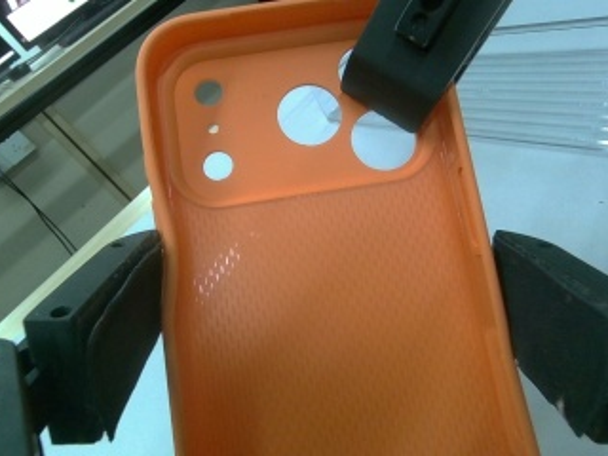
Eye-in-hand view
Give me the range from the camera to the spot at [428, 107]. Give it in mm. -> ~88 mm
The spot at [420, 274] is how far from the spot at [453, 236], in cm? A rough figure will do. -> ~1 cm
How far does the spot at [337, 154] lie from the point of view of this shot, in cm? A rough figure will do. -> ~10 cm
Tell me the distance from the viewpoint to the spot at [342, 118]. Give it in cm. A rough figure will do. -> ~10 cm
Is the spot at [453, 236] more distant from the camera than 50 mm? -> yes
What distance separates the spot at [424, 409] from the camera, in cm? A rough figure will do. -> ~9 cm
